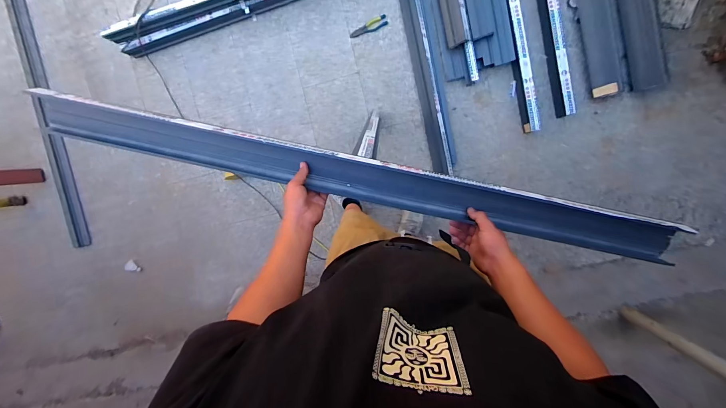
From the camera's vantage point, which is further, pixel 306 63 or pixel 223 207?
pixel 223 207

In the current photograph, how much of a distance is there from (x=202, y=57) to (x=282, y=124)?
51.2 centimetres

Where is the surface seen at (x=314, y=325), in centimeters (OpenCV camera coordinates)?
(-5.0, 12.7, 32.1)

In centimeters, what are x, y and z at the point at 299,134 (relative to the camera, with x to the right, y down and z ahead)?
(-33.6, -36.8, 162.4)

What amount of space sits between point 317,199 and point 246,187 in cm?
106.4

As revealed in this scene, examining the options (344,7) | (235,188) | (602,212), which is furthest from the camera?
(235,188)

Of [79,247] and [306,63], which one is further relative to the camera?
[79,247]

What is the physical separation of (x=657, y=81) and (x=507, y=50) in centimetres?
70.4

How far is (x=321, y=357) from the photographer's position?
277mm

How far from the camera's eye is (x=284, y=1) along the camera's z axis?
4.917 feet

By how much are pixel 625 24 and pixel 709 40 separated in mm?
394

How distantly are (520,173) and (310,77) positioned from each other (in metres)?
1.156

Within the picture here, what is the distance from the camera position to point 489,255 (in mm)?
629

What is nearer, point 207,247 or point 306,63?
point 306,63

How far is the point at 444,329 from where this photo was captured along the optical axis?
1.107ft

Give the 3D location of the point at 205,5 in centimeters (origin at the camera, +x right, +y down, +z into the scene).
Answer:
(-74.1, -93.4, 144.8)

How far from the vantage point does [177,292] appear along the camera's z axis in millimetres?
1878

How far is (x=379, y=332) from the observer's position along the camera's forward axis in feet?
0.993

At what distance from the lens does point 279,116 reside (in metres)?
1.618

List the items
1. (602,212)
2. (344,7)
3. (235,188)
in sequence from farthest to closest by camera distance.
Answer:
(235,188)
(344,7)
(602,212)

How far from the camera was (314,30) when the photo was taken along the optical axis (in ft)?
4.954

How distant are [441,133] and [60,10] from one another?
210.6cm

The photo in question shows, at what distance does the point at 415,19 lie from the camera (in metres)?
1.426
